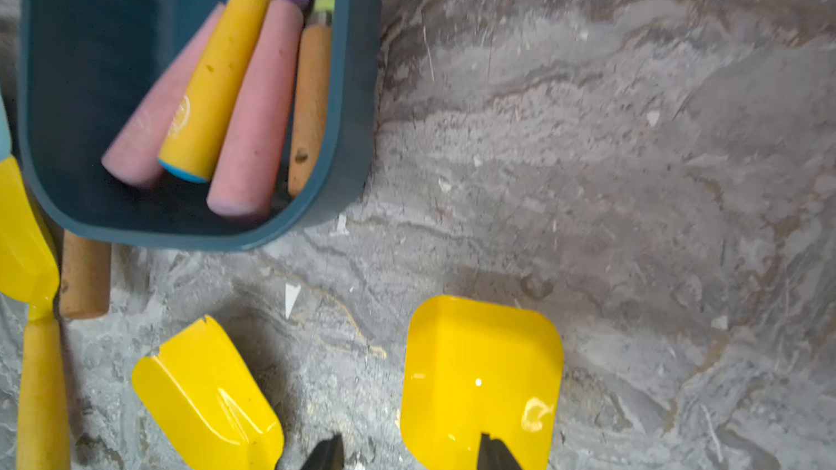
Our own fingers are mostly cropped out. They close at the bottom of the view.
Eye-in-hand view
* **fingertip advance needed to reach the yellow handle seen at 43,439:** 9.4 cm
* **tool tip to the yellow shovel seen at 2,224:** 32.4 cm
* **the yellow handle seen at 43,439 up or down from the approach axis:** down
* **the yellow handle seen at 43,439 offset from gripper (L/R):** 23.4 cm left
